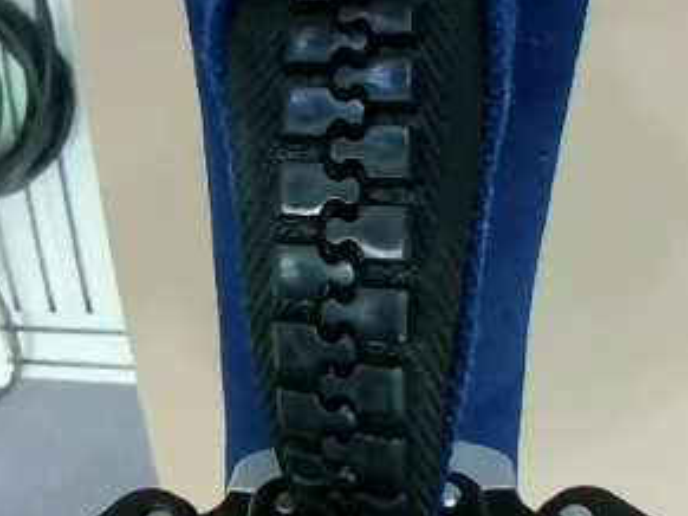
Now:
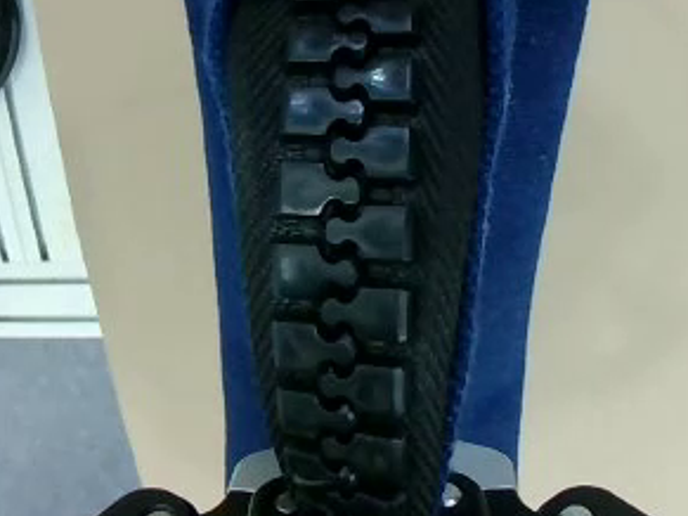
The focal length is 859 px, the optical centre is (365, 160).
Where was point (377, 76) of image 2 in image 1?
moved
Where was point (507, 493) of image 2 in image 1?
on the gripper
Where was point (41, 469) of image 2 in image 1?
[75, 493]
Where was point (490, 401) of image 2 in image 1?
on the gripper
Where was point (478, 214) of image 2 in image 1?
on the gripper
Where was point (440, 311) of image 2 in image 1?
on the gripper
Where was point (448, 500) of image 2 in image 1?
on the gripper
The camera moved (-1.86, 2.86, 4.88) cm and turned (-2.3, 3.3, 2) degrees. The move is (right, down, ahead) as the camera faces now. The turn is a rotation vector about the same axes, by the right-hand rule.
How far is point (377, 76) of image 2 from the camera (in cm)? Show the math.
In image 1: it moved, so can't triangulate
Depth ≈ 7.9 cm
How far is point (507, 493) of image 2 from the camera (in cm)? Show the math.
In image 1: it moves with the camera, so can't triangulate
Depth ≈ 11.0 cm
